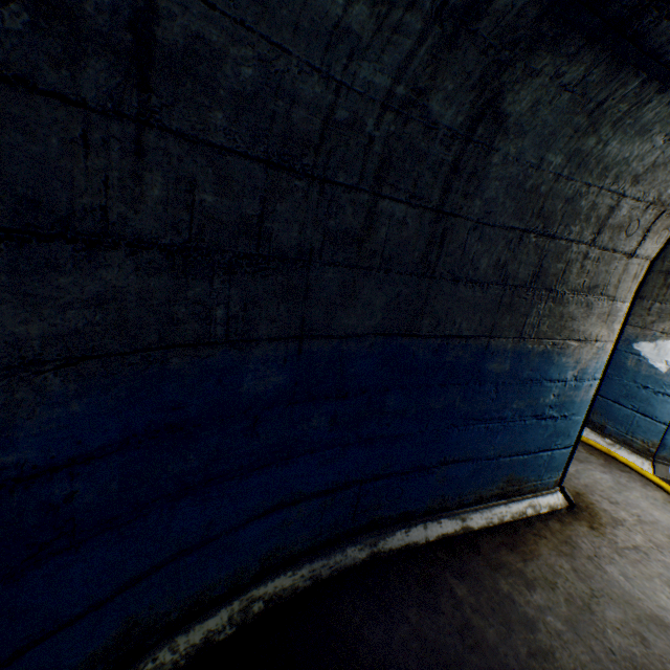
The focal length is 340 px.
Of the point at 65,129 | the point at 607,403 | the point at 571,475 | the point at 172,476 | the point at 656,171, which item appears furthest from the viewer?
the point at 607,403

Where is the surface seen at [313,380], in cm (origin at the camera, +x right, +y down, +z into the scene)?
(-11, 23, 167)

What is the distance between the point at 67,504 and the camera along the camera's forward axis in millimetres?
1072

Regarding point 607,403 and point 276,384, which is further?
point 607,403

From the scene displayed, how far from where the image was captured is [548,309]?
231cm

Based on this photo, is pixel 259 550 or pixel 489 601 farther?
pixel 489 601

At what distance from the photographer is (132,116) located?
895 mm

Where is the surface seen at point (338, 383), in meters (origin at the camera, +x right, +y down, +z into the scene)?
(0.02, 0.26, 1.76)

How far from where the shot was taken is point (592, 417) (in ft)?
14.8

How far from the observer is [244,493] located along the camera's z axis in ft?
5.33

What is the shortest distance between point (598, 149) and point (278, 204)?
1.78 m

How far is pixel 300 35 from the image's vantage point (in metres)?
1.03

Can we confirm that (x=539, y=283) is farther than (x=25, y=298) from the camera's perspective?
Yes

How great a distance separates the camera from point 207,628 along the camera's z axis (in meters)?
1.68

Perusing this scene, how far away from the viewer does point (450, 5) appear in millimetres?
1120

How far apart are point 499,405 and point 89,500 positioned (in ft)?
7.93

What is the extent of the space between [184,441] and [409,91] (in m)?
1.64

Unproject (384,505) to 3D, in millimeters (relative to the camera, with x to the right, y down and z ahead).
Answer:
(339, 1159, 2283)

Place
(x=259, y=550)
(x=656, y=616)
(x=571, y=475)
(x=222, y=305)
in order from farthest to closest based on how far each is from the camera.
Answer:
1. (x=571, y=475)
2. (x=656, y=616)
3. (x=259, y=550)
4. (x=222, y=305)

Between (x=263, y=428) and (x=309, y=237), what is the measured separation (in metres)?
0.90

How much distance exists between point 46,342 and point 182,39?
89 centimetres

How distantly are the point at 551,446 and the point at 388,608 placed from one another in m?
1.88

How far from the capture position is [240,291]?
1.29 m
